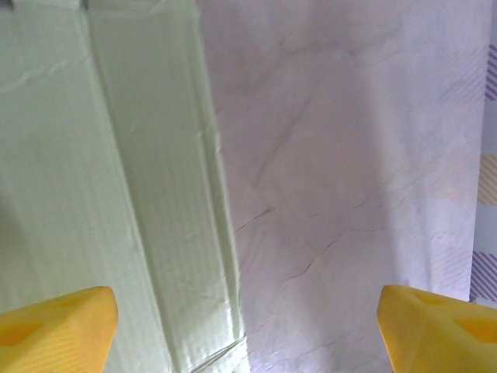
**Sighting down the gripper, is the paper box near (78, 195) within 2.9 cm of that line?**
No

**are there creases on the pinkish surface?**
yes, several

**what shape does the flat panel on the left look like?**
roughly rectangular, with straight edges

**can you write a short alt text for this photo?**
a pale, ridged cardboard piece lies beside a creased pinkish surface, with yellow gripper fingers in the lower corners.

